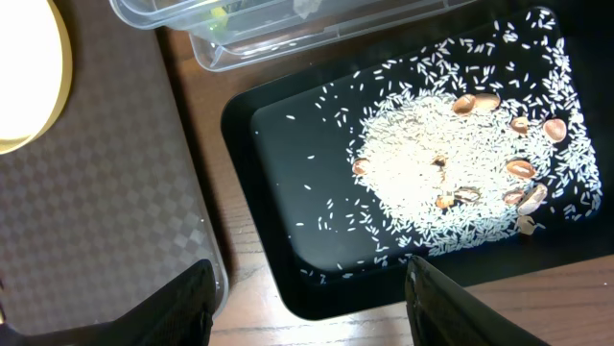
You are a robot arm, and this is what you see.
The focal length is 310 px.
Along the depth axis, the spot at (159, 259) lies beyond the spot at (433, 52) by 65 mm.
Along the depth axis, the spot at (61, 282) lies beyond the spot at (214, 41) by 66 mm.
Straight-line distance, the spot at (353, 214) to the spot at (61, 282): 315 mm.
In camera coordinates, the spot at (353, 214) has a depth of 267 mm.
